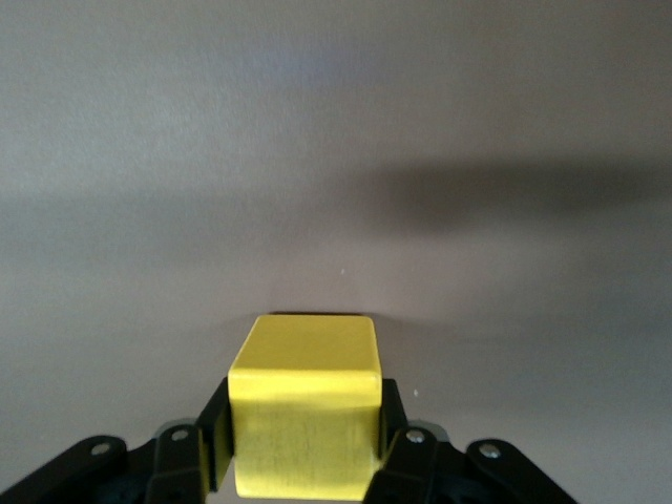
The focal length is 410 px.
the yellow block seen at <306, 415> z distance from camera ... 13.2 centimetres.
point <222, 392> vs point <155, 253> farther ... Point <155, 253>.
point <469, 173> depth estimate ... 16.4 centimetres.
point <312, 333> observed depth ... 15.9 centimetres.
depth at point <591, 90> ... 15.7 centimetres.
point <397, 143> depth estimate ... 16.2 centimetres.
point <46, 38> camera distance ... 15.8 centimetres.
